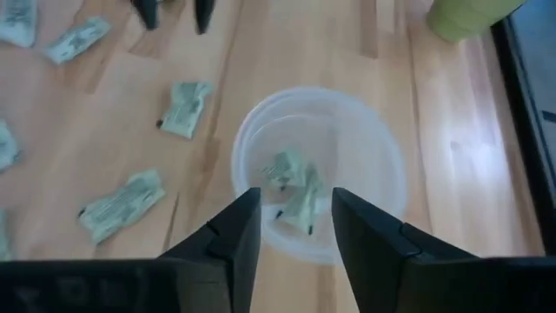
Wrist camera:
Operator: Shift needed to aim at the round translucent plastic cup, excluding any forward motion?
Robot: right: 1.4 centimetres and up: 0.9 centimetres
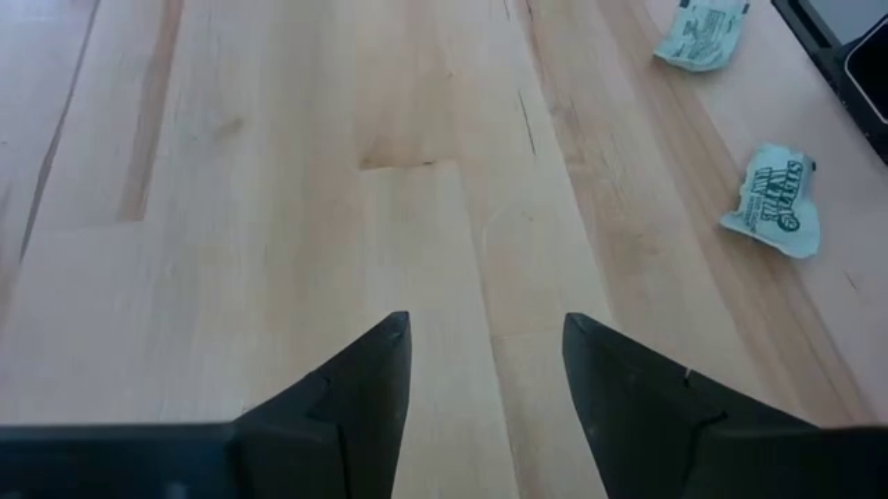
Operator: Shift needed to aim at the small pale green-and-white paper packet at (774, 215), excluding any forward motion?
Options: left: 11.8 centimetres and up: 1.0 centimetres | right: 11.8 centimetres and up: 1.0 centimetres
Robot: right: 11.8 centimetres and up: 1.0 centimetres
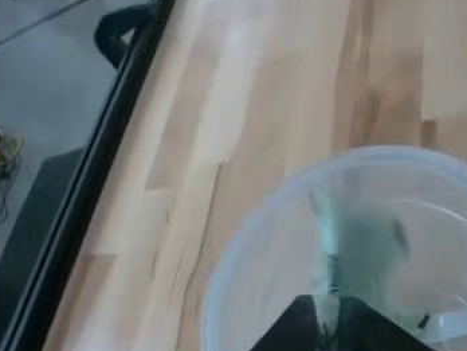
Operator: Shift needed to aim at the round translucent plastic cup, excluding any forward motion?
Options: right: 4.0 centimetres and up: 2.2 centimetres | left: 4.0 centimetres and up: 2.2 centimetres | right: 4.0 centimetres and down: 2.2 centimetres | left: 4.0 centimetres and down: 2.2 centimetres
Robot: right: 4.0 centimetres and up: 2.2 centimetres
